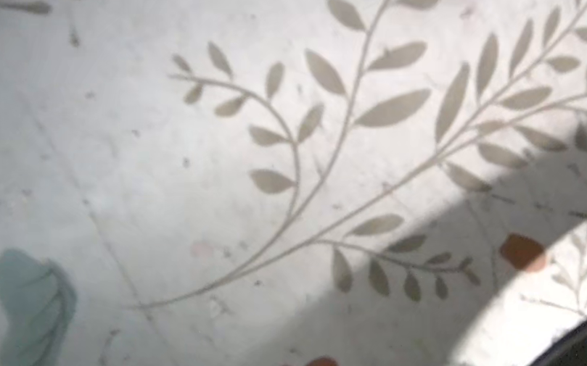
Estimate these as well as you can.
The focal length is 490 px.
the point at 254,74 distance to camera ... 3.4 inches
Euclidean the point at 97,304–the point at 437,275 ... 2.3 inches
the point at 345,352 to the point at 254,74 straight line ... 1.9 inches
